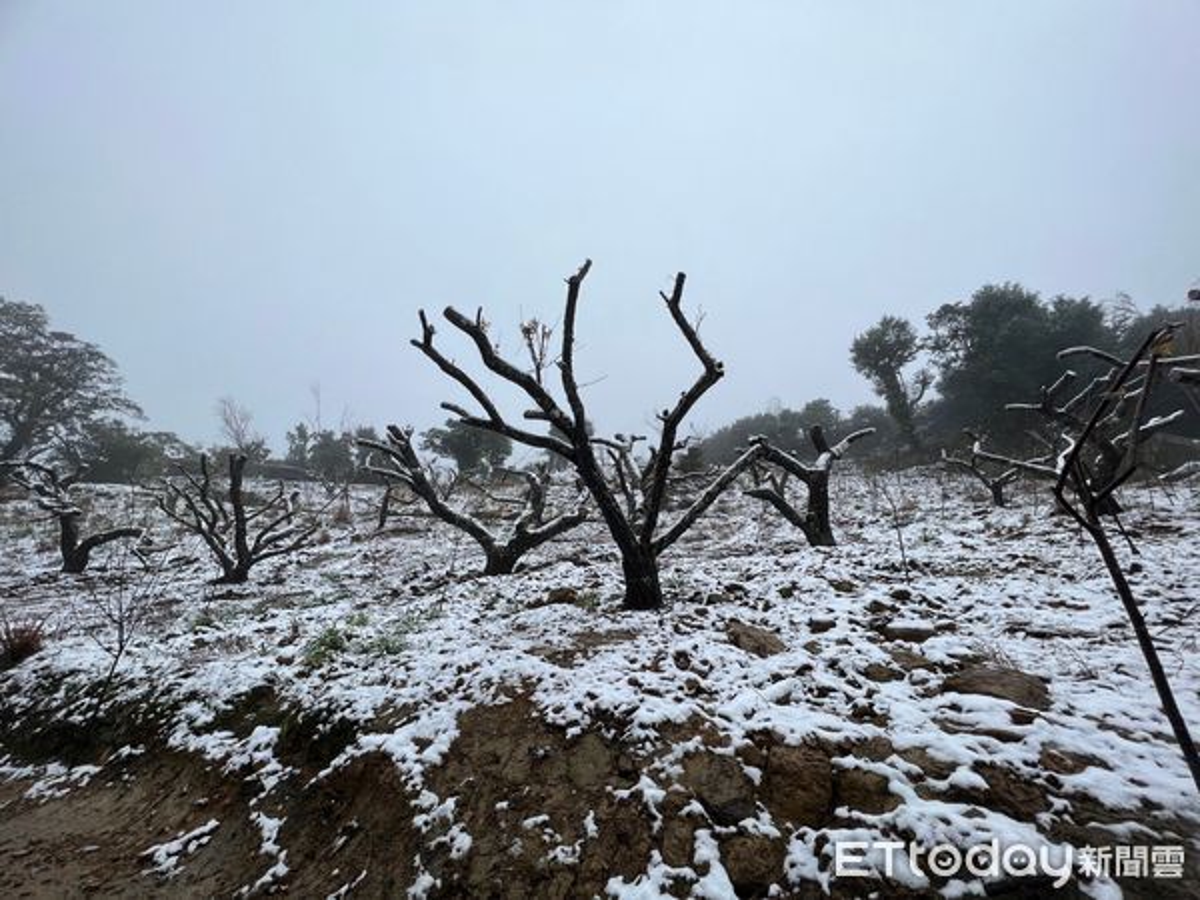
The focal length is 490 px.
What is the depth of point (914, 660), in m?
3.639
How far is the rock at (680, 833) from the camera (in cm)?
246.9
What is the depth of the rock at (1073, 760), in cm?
246.7
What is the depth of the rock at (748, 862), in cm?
229.5
